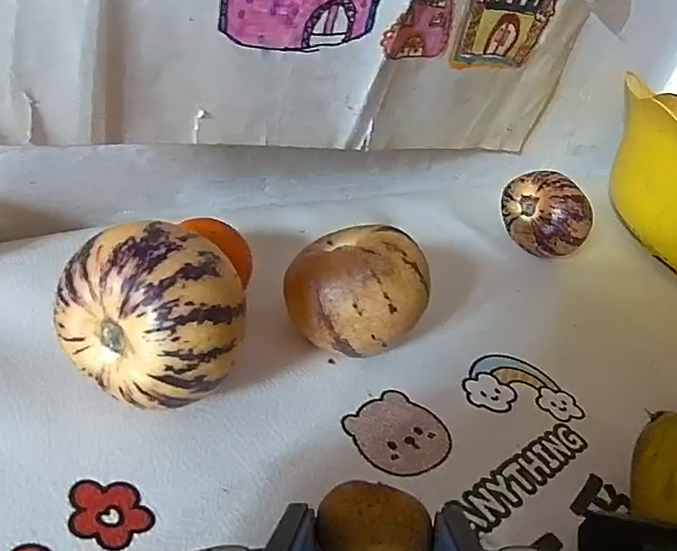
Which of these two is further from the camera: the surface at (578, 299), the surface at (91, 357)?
The surface at (578, 299), by depth.
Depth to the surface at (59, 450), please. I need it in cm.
Its depth is about 16.0cm.
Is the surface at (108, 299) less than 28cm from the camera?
yes
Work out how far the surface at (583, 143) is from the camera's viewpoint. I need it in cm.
I'd estimate 49.7cm.
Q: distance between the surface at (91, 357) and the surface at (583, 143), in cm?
Best guess: 43.4cm.
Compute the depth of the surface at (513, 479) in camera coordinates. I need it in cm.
Its depth is about 21.4cm.
